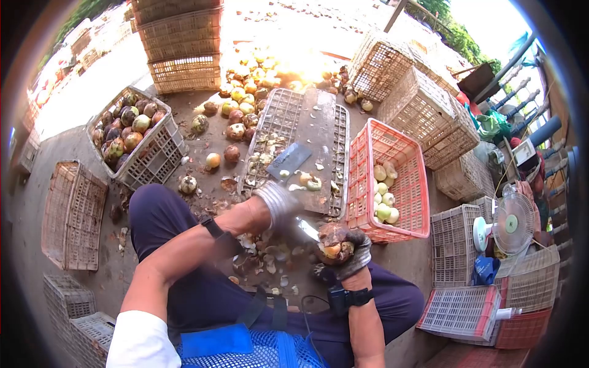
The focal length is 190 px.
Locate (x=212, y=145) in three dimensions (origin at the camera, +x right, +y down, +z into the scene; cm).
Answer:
(-38.3, -23.2, 82.2)

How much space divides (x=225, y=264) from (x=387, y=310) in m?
0.606

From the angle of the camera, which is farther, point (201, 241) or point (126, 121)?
point (126, 121)

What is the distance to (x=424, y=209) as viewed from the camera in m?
0.701

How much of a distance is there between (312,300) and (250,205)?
58.0cm

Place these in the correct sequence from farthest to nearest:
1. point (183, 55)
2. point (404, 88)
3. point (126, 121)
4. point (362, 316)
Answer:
point (404, 88)
point (183, 55)
point (126, 121)
point (362, 316)

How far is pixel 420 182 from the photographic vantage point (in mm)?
756

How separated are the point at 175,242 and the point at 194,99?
0.981 m

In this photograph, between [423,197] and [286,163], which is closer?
[286,163]

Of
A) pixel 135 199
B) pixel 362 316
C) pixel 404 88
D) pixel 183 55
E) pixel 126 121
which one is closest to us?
pixel 135 199

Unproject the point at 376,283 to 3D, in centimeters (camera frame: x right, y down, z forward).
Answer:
(21.0, 22.6, 40.7)

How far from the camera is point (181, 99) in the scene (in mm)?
883

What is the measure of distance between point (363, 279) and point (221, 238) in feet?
0.968

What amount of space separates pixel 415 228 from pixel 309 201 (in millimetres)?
553

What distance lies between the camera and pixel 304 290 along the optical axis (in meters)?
0.716

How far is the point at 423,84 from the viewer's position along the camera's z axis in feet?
2.235

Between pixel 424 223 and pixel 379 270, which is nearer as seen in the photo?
pixel 379 270

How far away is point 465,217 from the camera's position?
0.727 m

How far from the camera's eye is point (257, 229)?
72.7cm

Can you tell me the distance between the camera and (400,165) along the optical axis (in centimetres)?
92.2

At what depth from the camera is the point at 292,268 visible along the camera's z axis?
0.738 meters

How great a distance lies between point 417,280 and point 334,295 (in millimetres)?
877

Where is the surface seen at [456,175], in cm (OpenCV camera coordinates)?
(112.2, -13.0, 92.9)
